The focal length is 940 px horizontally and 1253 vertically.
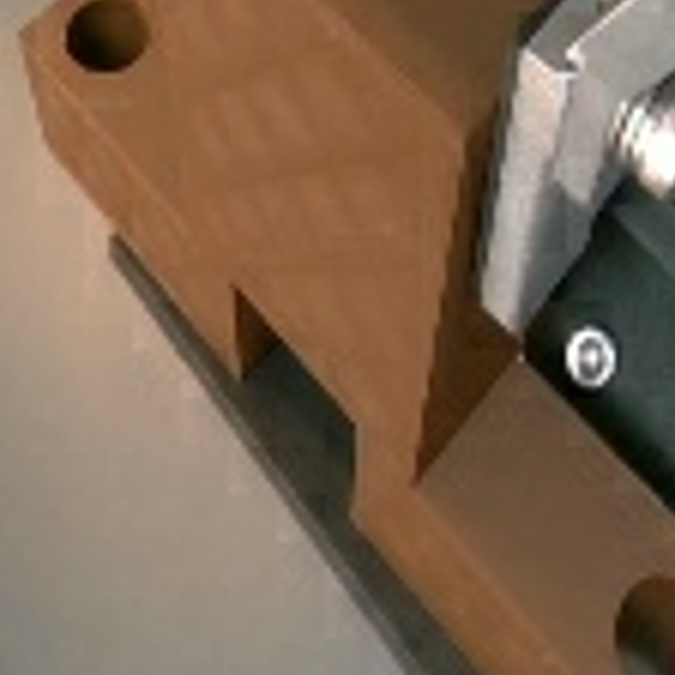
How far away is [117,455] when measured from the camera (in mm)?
277

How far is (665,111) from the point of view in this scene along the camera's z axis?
10.6 centimetres

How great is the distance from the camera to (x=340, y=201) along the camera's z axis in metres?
0.138

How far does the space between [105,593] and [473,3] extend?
20.5cm

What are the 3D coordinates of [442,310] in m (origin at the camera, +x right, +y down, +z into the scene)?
(0.015, -0.003, 0.133)

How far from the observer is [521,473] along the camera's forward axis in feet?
0.568

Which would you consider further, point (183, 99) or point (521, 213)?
point (183, 99)

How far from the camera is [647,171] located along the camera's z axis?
4.31 inches

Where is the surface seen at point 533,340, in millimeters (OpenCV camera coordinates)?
(42, 0, 204)

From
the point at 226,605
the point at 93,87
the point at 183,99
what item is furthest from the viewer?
the point at 226,605

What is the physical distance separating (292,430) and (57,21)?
9.0 centimetres

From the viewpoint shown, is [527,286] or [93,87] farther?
[93,87]

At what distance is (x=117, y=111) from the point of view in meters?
0.205

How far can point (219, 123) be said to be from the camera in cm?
15.5

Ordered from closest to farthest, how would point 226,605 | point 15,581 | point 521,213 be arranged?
point 521,213
point 226,605
point 15,581

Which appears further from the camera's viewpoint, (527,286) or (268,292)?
(268,292)

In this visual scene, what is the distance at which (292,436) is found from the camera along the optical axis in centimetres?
20.5

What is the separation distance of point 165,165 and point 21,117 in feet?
0.378

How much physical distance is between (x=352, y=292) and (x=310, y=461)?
0.061m

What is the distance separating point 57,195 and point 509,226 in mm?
199

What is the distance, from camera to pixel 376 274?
14.0 cm

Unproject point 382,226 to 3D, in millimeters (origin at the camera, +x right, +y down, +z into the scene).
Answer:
(6, -12, 132)

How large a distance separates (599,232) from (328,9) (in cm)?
9.5
